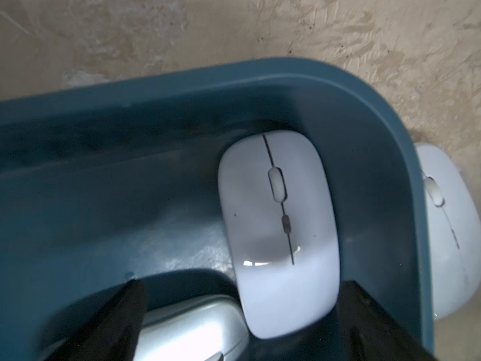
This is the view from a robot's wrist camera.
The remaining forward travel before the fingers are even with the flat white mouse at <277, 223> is 2.4 cm.
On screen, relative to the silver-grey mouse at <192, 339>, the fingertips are higher.
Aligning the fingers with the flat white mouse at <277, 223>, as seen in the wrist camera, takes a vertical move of 1.2 cm up.
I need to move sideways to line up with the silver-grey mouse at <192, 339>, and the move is 2.6 cm to the left.
